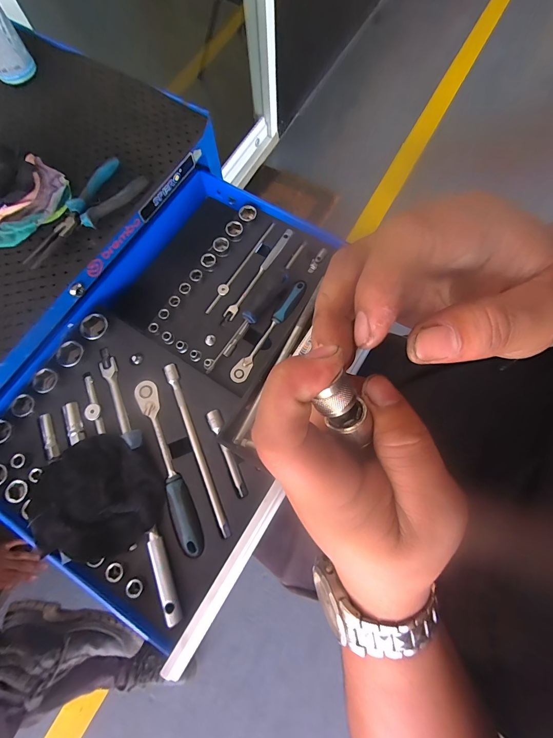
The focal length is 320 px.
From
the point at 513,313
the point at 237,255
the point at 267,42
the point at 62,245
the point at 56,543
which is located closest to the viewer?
the point at 513,313

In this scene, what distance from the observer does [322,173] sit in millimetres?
2045

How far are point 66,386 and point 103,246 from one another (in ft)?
0.69

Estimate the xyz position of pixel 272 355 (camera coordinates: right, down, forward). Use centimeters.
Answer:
(-0.5, -1.7, 42.3)

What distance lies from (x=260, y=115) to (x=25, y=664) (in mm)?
2091

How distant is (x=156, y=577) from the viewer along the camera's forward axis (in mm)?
391

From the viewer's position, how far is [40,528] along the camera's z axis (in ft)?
1.31

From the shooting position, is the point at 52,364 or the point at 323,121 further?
the point at 323,121

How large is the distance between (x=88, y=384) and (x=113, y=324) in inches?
3.81

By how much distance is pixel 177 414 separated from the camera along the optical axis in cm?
45.7

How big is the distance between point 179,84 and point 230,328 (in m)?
2.10

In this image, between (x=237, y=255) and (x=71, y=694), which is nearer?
(x=237, y=255)

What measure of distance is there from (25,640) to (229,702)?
0.79 metres

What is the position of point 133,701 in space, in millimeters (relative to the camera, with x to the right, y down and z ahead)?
(-467, 1088, 1048)

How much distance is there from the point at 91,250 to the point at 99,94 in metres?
0.28

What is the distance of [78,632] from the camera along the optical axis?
701 mm

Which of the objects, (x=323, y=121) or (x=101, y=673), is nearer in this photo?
(x=101, y=673)

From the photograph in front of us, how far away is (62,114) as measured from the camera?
0.51m

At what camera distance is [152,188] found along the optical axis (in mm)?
469

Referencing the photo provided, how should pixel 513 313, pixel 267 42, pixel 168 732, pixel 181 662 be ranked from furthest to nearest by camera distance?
pixel 267 42 > pixel 168 732 > pixel 181 662 > pixel 513 313

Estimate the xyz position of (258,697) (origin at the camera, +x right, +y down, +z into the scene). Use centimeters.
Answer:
(-6.2, 110.8, 108.3)

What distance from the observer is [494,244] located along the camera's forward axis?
12.6 cm

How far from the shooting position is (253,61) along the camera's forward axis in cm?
143.1
